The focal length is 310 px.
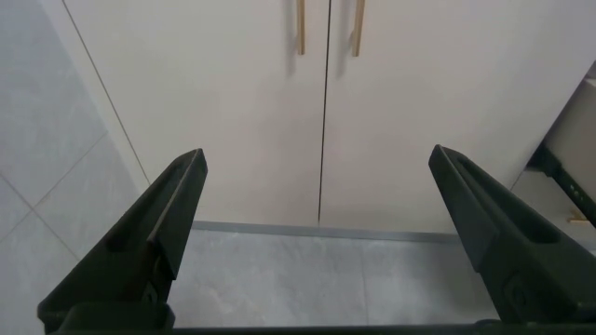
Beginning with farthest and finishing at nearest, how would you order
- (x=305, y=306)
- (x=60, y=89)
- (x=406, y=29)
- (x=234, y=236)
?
(x=234, y=236) → (x=305, y=306) → (x=60, y=89) → (x=406, y=29)

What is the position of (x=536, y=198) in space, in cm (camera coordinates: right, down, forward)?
(53.8, 5.9, 65.4)

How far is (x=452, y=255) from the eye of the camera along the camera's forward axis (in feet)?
2.685

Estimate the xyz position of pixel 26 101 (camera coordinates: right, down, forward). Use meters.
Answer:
(-0.407, -0.107, 0.446)

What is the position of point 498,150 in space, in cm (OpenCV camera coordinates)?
(39.3, -4.3, 57.0)

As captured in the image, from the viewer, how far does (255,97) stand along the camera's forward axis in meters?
0.538

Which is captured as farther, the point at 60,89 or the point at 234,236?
the point at 234,236

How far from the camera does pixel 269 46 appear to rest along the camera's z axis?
0.475m

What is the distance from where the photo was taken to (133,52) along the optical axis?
500 millimetres

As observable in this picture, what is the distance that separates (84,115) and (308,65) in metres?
0.428

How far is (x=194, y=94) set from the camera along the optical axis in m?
0.544

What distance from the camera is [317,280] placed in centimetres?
78.0

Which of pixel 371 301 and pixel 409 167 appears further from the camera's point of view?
pixel 371 301

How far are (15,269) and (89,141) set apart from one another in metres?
0.242

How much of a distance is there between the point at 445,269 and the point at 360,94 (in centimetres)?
56.2

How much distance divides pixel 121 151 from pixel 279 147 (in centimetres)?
35.0

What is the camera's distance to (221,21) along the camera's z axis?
0.455 metres

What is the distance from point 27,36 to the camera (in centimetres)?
44.2

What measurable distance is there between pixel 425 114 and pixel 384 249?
437mm

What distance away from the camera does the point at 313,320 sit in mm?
715

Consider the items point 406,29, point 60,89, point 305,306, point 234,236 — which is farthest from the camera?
point 234,236

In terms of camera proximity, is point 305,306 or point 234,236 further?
point 234,236

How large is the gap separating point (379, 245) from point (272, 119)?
0.496 meters
